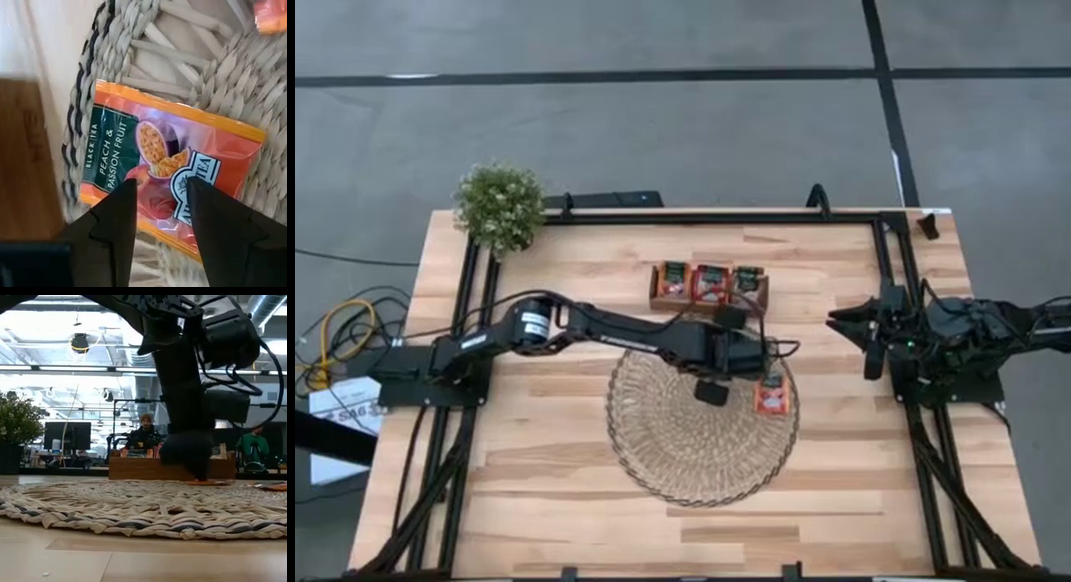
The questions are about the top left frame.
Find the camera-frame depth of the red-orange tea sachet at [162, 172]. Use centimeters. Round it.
From the look of it, the red-orange tea sachet at [162, 172] is 11cm from the camera.

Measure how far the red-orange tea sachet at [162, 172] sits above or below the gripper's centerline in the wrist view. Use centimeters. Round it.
For the arm to point straight at the red-orange tea sachet at [162, 172], its up/down shift in the gripper's own frame is 1cm up.

